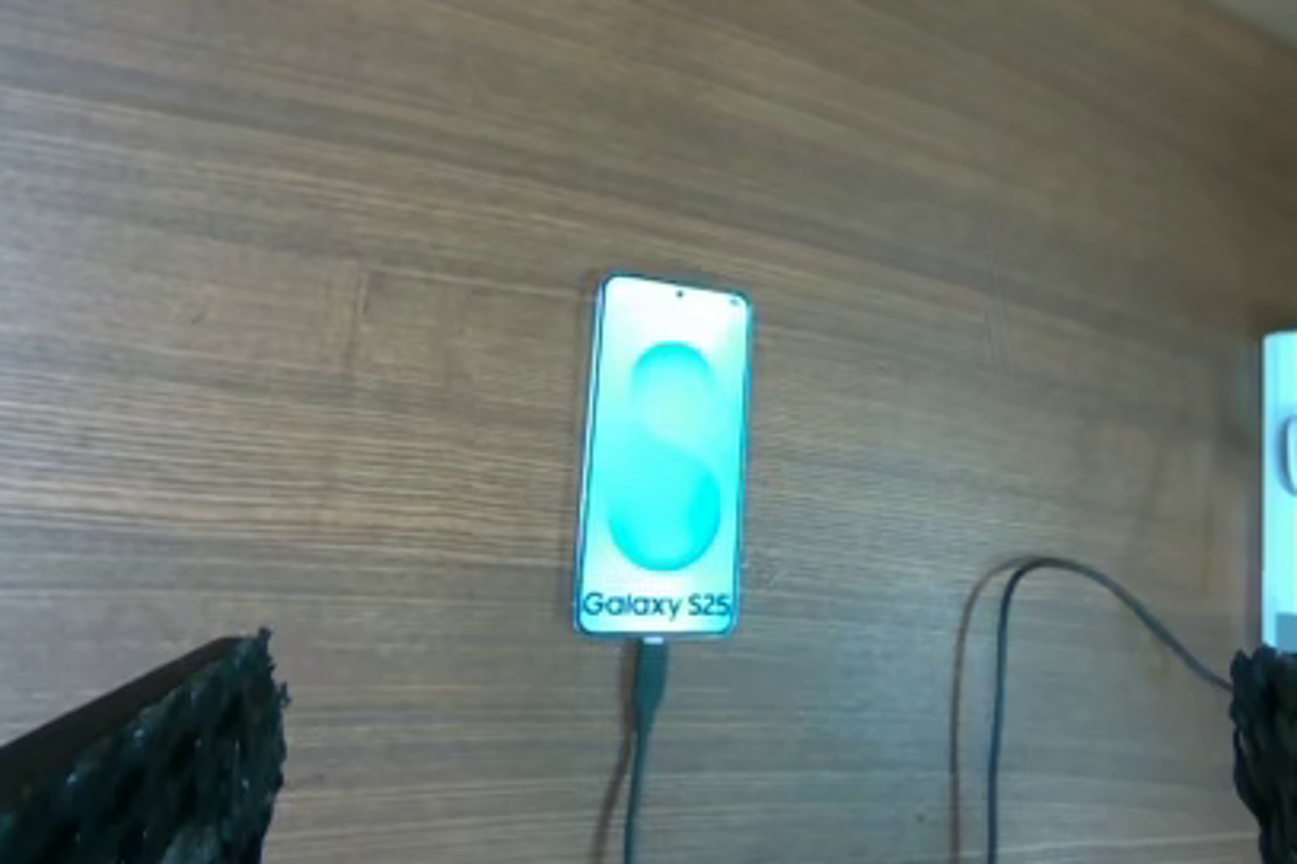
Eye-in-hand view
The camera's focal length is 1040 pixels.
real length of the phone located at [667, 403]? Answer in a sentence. Measured along its longest side, the phone located at [667, 403] is about 14.6 centimetres.
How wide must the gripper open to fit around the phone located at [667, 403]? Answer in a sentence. For the phone located at [667, 403], the width is 7.0 centimetres.
